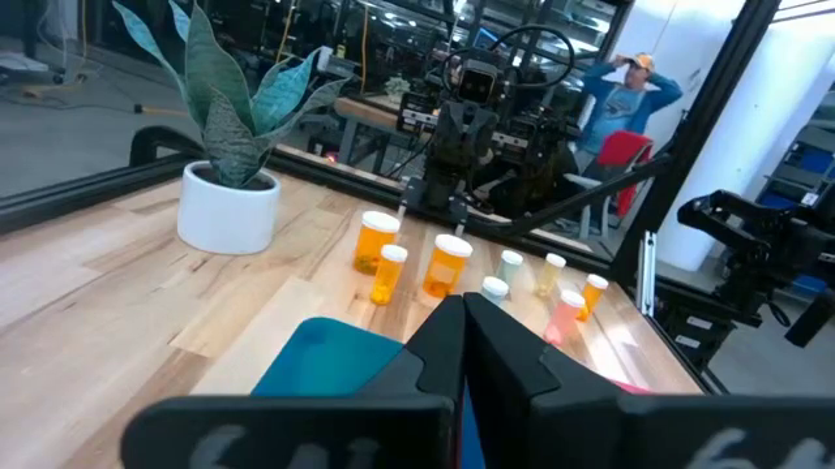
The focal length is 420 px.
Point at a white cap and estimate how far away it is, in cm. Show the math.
Pixel: (450, 242)
Edge pixels: (436, 240), (471, 251)
Size in the image = √((471 − 436)² + (251 − 240)²) = 37 px
Real size ≈ 4.3 cm
Distance = focal length × real size ÷ size in the image = 420 × 4.3 ÷ 37 = 48.8 cm
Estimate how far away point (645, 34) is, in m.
4.433
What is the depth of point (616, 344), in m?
0.543
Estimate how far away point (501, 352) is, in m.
0.072
